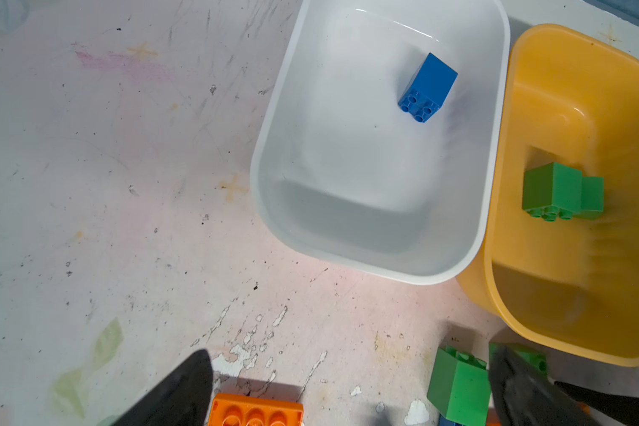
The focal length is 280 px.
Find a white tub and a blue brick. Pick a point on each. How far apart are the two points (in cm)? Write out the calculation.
White tub: pixel (370, 185), depth ≈ 25.2 cm
Blue brick: pixel (421, 101), depth ≈ 25.1 cm
Difference in the image plane ≈ 8.3 cm
Depth difference = 25.2 - 25.1 = 0.1 cm
Straight-line distance = sqrt(difference in the image plane^2 + depth difference^2) = sqrt(8.3^2 + 0.1^2) = 8.3 cm
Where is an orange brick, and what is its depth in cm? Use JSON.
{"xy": [243, 407], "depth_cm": 20.1}
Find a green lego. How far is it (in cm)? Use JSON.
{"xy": [553, 181], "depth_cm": 24.8}
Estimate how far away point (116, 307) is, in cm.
20.3
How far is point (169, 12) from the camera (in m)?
0.251
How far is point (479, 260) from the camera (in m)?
0.199
